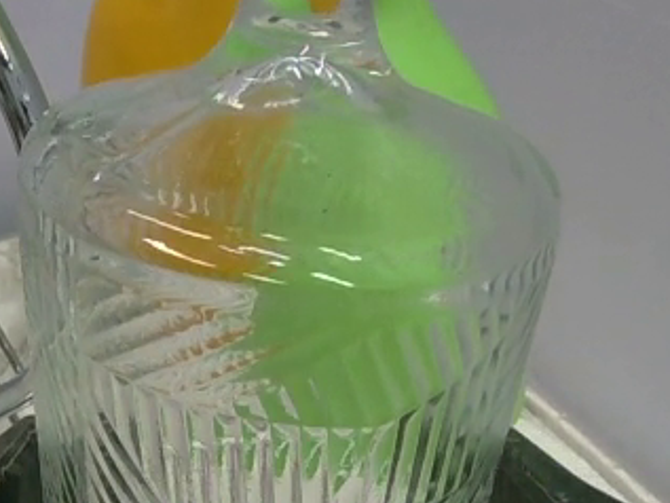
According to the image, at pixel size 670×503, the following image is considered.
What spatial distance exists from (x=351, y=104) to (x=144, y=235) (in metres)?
0.03

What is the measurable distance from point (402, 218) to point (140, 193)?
2.8cm

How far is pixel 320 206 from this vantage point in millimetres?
86

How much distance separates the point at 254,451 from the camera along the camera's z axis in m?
0.09

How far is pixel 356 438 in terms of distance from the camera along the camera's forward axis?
0.09 meters

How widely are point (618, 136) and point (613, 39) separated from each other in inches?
1.90

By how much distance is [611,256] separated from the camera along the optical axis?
0.46m

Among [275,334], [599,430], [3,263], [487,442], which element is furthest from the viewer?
[3,263]

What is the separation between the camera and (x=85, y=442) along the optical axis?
9.4cm

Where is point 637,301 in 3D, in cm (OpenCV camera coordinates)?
(16.4, 2.8, 45.5)

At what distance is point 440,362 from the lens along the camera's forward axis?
0.09 metres

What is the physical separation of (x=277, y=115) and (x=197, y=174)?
1.1 centimetres

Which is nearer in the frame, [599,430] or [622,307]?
[622,307]

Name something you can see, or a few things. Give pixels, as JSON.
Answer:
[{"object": "upside-down wine glass", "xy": [282, 411]}]

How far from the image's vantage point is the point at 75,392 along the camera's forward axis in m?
0.09

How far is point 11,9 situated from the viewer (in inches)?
22.87

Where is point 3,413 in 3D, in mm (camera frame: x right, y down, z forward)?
(-99, 48, 240)

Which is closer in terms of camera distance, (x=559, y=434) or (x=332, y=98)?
(x=332, y=98)
